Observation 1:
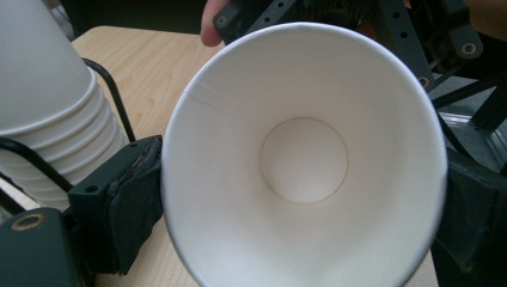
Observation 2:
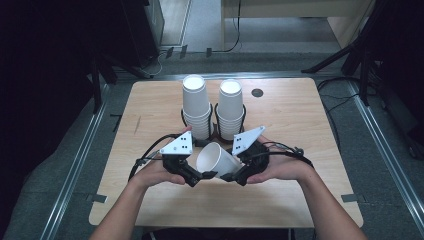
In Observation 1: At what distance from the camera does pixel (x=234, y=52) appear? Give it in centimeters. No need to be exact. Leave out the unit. 8
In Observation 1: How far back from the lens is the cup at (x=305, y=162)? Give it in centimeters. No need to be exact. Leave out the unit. 12
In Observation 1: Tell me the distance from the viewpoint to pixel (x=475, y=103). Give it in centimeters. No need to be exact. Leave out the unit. 129
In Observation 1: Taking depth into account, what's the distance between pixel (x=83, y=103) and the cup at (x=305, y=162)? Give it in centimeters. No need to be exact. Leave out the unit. 16
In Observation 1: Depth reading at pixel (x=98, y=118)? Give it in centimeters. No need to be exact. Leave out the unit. 20
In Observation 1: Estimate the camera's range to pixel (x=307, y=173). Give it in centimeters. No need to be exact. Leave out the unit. 12
